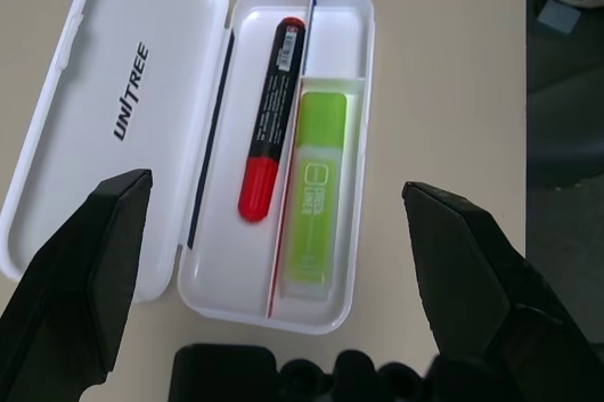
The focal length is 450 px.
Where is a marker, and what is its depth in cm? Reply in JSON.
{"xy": [270, 116], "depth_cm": 24.9}
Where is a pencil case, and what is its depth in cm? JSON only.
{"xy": [88, 129], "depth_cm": 20.5}
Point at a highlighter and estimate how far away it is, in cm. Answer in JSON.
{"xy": [317, 191], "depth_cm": 23.3}
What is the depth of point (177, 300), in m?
0.236
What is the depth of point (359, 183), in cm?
23.8
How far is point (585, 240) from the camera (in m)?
0.857
